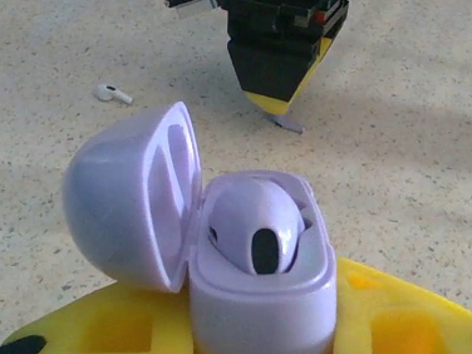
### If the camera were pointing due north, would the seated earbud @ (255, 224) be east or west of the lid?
East.

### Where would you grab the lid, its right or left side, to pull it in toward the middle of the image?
Right.

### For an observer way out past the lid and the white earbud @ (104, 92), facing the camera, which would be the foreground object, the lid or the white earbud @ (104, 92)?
The white earbud.

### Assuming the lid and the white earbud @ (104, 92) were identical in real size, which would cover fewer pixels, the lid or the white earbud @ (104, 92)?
The white earbud.

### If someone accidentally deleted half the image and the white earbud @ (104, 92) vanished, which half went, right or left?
Left.

